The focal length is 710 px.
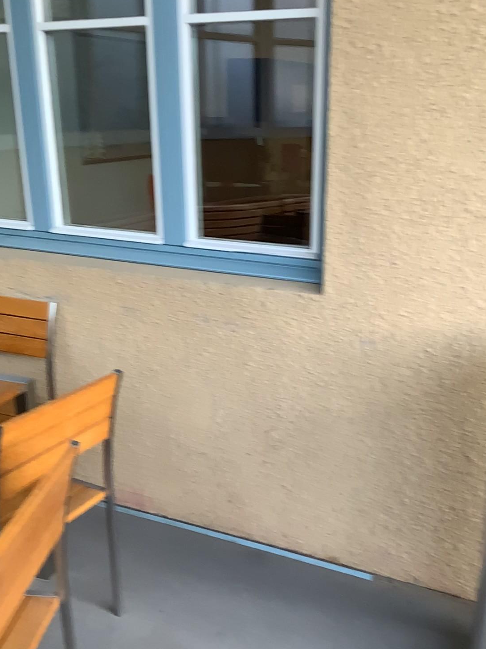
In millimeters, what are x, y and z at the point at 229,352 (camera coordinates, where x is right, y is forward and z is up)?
(-48, 2489, -98)

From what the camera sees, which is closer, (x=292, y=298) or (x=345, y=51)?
(x=345, y=51)

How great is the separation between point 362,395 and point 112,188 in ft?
9.02

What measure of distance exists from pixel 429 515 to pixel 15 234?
190 cm

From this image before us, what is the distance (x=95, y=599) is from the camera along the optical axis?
2.34 metres

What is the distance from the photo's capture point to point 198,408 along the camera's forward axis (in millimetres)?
2611

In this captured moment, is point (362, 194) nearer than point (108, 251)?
Yes

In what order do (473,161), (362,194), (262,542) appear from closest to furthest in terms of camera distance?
(473,161) < (362,194) < (262,542)

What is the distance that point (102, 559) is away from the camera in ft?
8.48

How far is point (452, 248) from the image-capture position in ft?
6.69

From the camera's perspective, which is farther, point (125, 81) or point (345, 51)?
point (125, 81)

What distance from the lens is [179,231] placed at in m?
2.61

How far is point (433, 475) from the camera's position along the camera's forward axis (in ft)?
7.42

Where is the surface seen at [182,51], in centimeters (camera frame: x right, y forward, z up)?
(-20, 244, 92)

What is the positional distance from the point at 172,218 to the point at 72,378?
0.78 meters

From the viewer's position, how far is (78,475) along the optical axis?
2.76 meters

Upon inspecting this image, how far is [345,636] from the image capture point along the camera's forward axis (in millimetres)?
2162

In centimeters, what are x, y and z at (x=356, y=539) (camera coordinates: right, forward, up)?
(40, 246, -76)

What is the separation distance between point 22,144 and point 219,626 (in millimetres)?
2459

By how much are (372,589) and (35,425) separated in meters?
1.28

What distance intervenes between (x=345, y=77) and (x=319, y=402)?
3.37 ft

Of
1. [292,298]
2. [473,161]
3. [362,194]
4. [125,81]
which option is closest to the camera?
[473,161]

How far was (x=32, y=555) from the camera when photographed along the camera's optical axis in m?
1.31
